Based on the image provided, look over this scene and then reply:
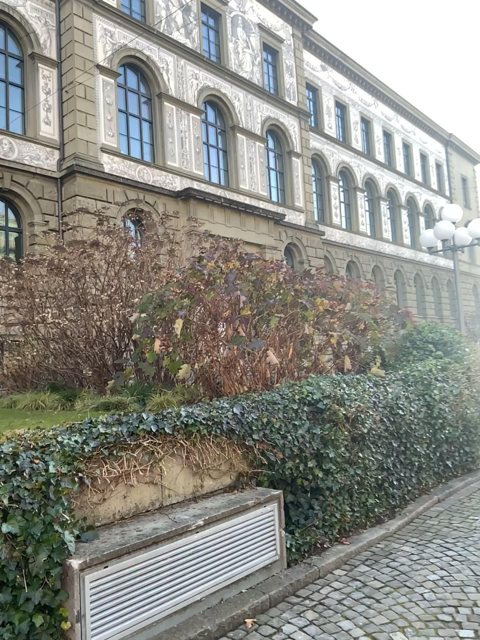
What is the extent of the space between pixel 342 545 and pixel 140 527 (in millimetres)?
1940

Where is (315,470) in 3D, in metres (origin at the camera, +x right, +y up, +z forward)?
(0.63, -1.29, 4.39)

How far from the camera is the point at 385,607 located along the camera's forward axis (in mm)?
3293

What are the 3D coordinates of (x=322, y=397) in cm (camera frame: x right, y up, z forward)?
(76, -77, 484)

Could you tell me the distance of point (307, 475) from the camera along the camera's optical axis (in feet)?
14.4

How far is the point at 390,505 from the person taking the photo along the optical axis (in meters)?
4.93

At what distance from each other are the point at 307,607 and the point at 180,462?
1.22 metres

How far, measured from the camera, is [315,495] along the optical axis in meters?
4.47

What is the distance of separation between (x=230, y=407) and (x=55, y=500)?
5.56 ft

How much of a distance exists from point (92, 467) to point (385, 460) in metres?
2.90

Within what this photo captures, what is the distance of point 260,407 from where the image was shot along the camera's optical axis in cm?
432

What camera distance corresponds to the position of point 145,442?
137 inches

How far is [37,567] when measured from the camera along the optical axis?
257cm

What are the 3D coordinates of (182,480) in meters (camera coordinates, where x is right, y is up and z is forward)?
(-0.39, -1.17, 3.73)

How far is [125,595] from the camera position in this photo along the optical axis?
2.85m

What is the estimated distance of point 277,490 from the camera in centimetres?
420
